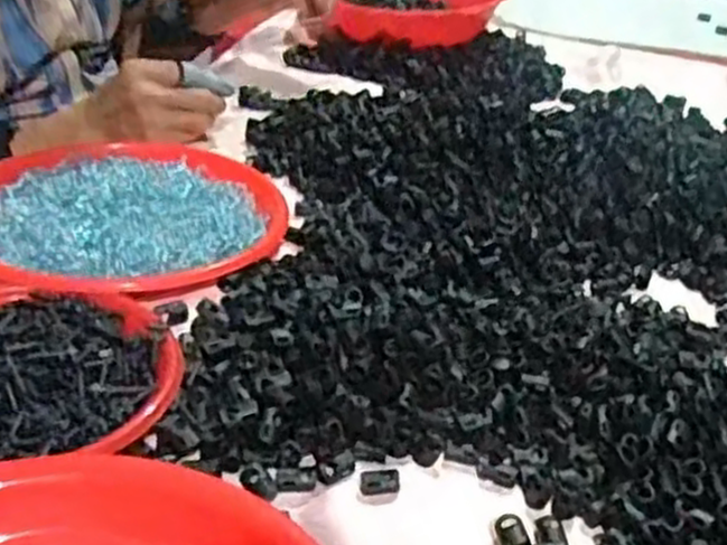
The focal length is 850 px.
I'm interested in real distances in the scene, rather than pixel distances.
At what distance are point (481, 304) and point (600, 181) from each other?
0.201 meters

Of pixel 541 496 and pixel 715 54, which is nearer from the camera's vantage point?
pixel 541 496

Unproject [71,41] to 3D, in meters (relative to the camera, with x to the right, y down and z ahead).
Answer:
(-0.281, -0.222, 0.864)

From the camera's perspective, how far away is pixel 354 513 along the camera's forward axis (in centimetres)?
41.4

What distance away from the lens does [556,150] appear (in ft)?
2.249

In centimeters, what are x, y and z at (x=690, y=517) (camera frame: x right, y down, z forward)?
(15.8, 11.8, 39.4)

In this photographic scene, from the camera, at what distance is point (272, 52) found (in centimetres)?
97.8

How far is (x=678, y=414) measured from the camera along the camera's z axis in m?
0.452

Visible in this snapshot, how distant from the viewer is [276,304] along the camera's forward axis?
0.499 m

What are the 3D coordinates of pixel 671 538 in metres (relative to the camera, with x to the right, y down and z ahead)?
(0.147, 0.127, 0.389)

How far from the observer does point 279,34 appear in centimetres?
102.6

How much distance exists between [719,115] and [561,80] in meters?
0.176

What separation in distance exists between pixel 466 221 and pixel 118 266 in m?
0.237

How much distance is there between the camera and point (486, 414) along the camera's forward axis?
1.525 feet

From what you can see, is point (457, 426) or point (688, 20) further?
point (688, 20)

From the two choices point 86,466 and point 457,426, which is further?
point 457,426

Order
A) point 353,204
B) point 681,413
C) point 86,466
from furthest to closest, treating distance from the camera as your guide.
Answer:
point 353,204 > point 681,413 > point 86,466

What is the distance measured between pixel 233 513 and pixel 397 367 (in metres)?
0.121

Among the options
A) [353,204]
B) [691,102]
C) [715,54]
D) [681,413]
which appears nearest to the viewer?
[681,413]

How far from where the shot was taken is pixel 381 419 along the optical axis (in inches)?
17.74

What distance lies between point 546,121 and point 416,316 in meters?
0.287

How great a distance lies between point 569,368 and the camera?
1.605 feet

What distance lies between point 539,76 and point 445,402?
1.863 feet
